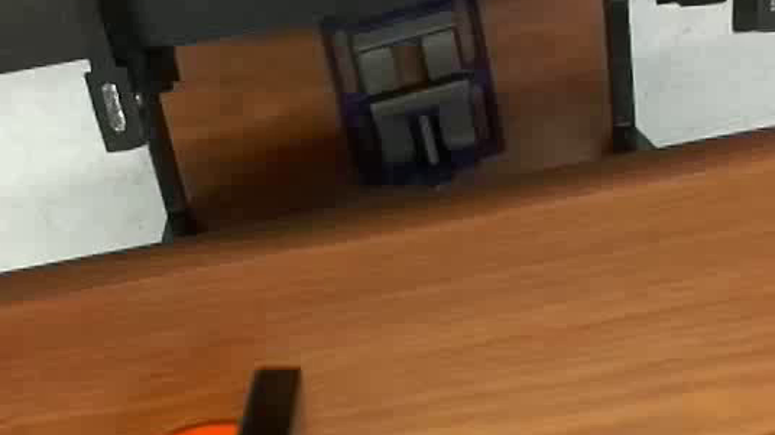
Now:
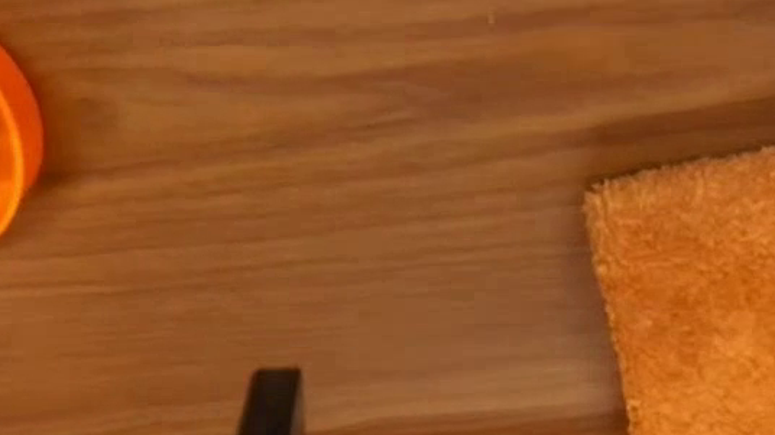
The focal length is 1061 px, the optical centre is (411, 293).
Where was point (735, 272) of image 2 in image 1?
out of view
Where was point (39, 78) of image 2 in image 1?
out of view
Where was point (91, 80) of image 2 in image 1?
out of view
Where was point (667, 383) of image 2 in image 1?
out of view
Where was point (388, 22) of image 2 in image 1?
[569, 401]
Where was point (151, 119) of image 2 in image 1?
out of view
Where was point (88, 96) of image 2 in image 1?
out of view
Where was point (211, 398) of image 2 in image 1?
out of view
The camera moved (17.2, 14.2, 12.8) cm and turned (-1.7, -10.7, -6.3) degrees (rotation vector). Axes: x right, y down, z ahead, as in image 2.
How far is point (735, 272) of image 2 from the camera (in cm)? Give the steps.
Match in image 1: out of view, so can't triangulate
Depth by eye ≈ 35.6 cm
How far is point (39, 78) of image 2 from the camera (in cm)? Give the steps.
Match in image 1: out of view, so can't triangulate
Depth by eye ≈ 38.3 cm
